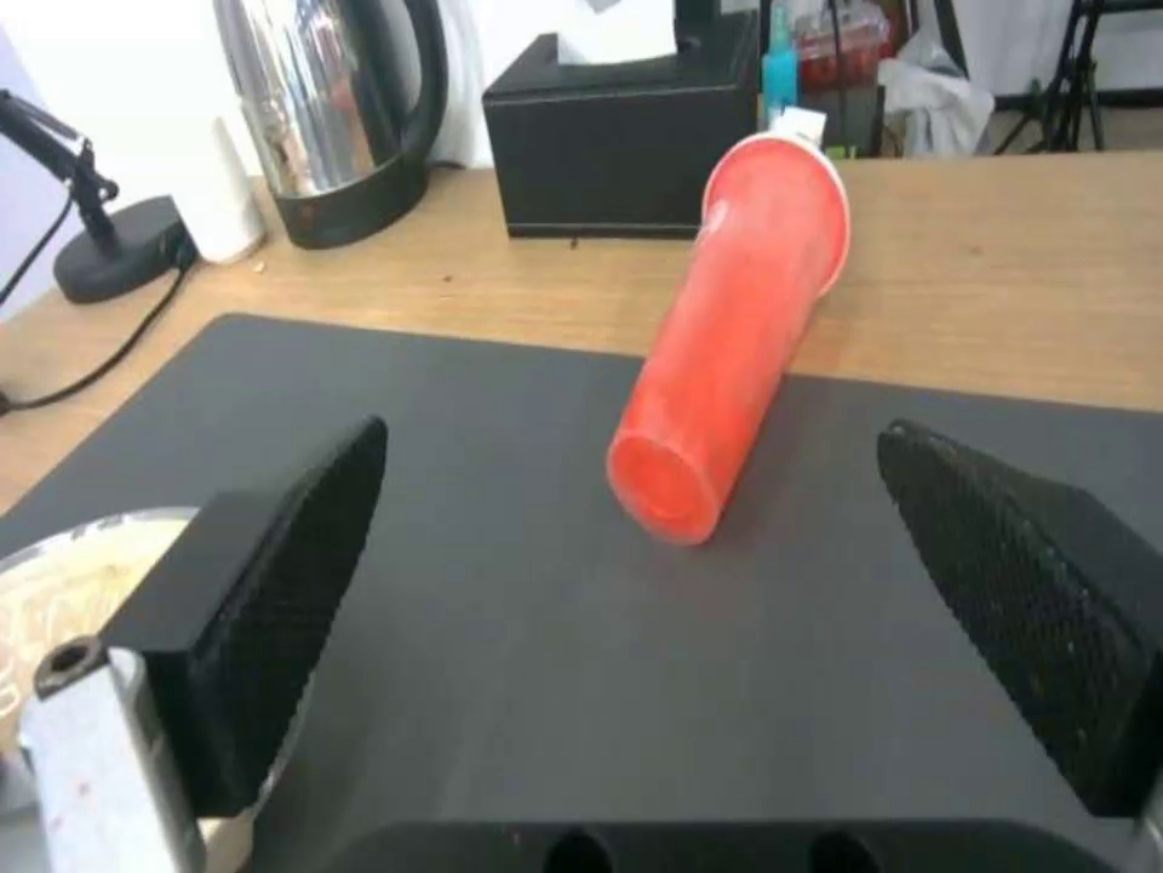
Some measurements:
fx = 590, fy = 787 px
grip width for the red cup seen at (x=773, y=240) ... 6.5cm.
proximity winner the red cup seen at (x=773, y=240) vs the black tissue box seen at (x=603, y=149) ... The red cup.
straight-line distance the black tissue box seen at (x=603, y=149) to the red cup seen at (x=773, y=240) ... 18.7cm.
